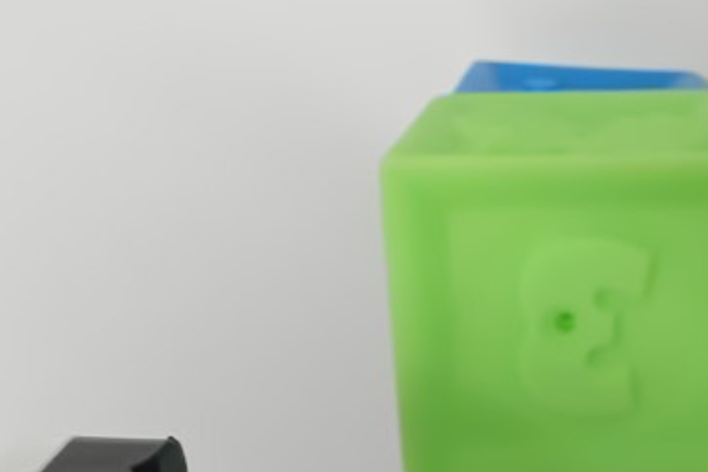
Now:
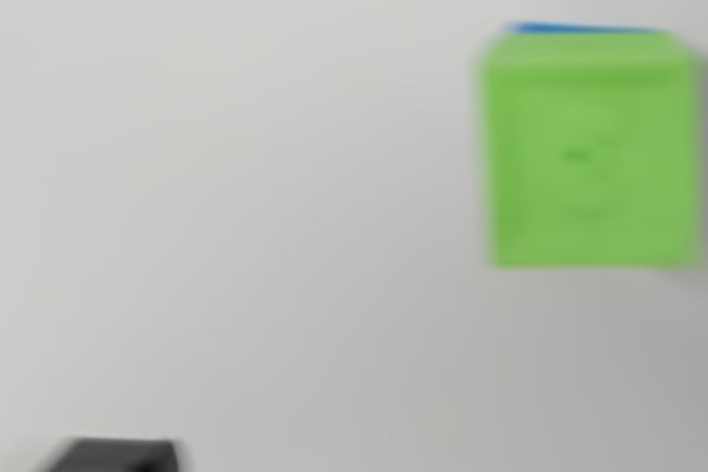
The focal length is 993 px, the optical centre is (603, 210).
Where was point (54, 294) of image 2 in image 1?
out of view
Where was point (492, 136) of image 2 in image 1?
[409, 292]
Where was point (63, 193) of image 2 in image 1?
out of view
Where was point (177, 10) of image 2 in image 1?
out of view
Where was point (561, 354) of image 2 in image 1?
out of view
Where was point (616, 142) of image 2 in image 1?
[634, 301]
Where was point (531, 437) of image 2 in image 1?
out of view
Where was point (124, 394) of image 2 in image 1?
out of view
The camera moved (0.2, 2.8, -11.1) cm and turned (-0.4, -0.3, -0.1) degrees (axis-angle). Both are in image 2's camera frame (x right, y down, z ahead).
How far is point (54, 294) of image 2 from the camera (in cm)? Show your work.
Match in image 1: out of view, so can't triangulate
Depth by eye ≈ 36.5 cm
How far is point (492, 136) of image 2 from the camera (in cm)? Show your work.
Match in image 1: (409, 292)
Lens distortion: small
Corrected for the turn = (409, 292) rotated by (0.4, 0.3, 0.1) degrees = (414, 285)
Parallax in y = 285 - 136 = 149 px
Pixels from centre = 285 - 210 = 75 px
Depth = (focal length × move down - pixels from centre × move ahead) / parallax = (993 × 2.8 - 75 × (-11.1)) / 149 = (2780.4 - (-832.5)) / 149 = 3612.9 / 149 = 24.2 cm
